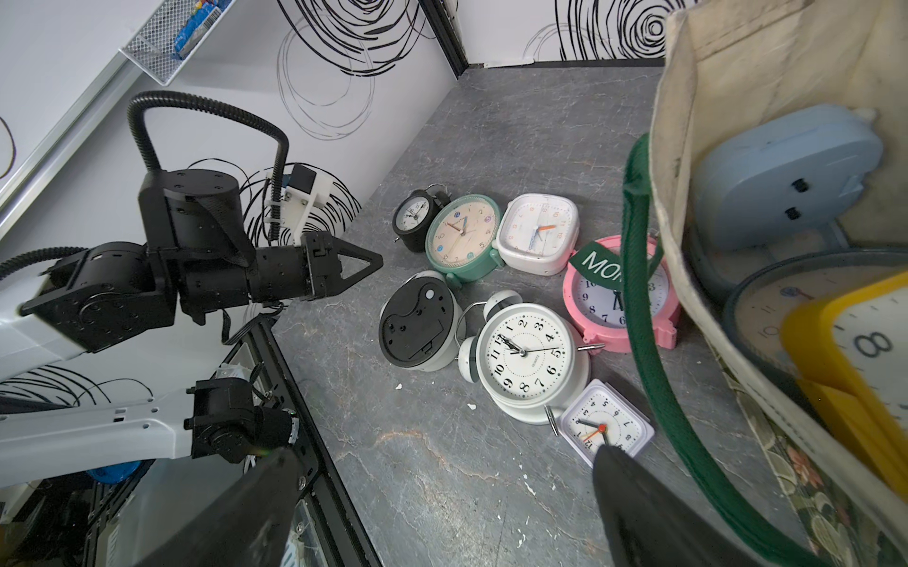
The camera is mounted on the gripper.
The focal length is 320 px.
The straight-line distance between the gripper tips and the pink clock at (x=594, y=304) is 28.5 cm.
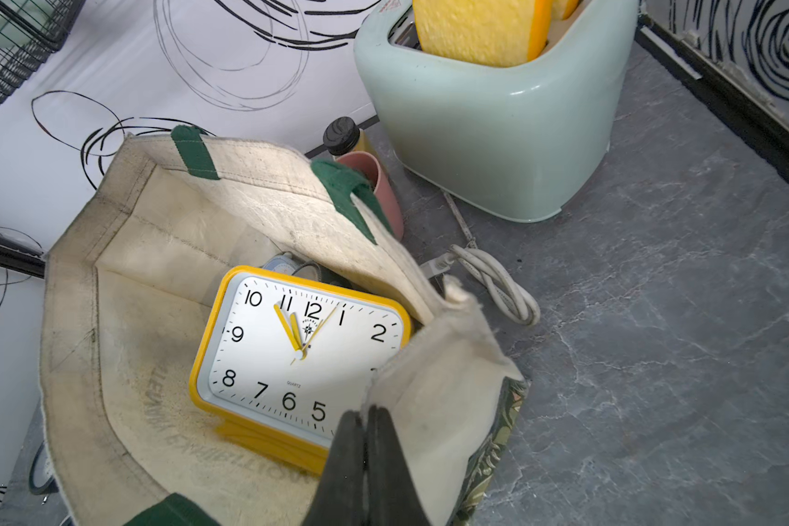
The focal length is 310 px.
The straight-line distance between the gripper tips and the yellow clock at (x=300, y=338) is 13.4 cm.
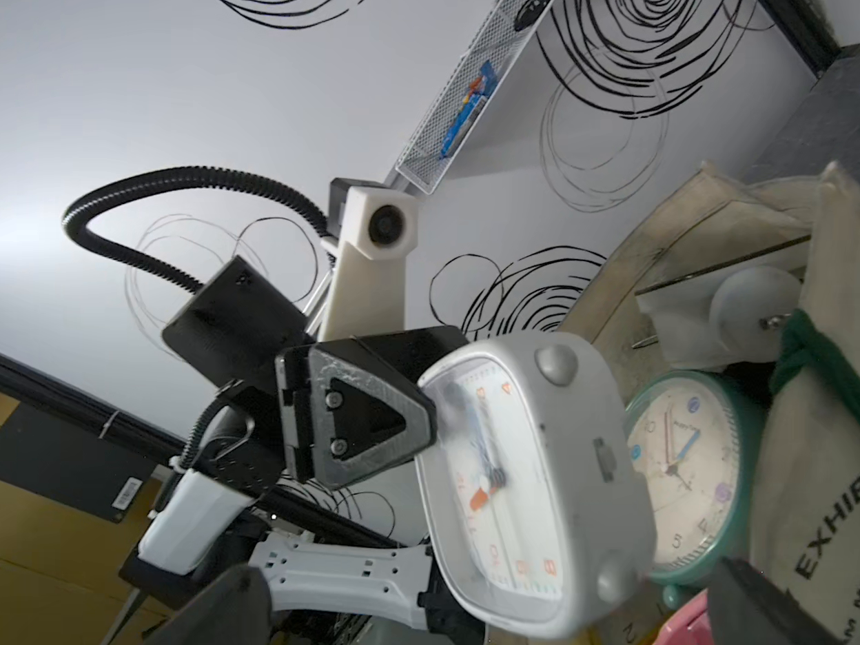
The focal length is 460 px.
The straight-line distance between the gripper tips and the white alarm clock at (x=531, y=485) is 4.9 cm.
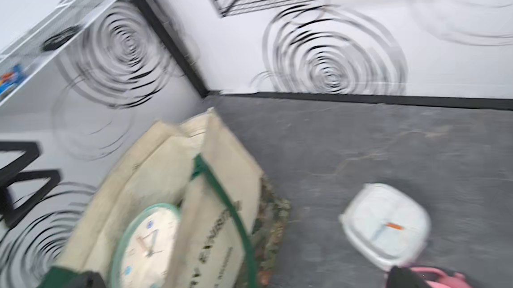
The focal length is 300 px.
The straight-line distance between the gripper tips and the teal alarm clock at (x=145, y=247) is 35.1 cm.
